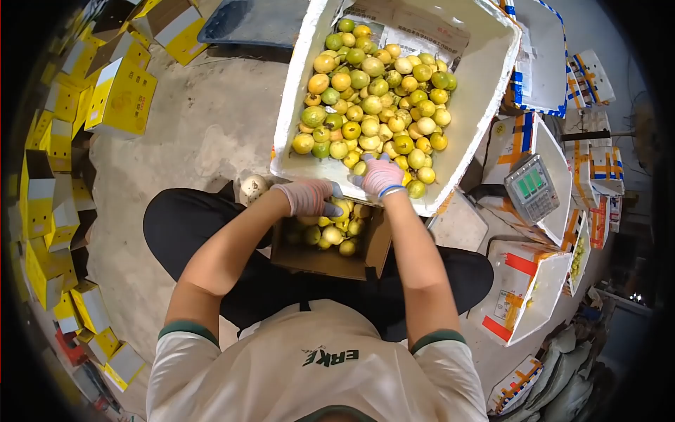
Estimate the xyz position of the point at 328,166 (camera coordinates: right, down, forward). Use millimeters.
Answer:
(-23, -110, 551)

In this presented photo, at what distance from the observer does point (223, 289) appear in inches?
11.32

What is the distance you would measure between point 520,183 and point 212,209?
31.27 inches

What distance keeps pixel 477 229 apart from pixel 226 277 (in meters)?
0.85

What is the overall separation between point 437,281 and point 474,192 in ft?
2.05

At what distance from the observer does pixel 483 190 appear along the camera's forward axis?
72.1cm

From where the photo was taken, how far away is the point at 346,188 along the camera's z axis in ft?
1.65

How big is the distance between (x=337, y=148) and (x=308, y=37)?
28.0 cm

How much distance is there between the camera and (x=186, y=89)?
0.60 m

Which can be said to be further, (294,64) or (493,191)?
(493,191)

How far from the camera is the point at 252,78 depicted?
652mm

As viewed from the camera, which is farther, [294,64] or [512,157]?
[512,157]

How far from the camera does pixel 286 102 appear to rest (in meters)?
0.38

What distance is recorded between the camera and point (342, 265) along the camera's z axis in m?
0.55

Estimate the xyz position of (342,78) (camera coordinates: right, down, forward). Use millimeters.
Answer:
(11, -301, 434)

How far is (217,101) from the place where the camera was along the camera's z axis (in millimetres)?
641

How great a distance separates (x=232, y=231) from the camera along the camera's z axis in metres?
0.29

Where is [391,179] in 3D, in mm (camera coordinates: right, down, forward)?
(112, -61, 434)

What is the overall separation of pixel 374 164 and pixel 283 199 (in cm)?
24.6

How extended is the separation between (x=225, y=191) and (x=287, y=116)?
10.40 inches
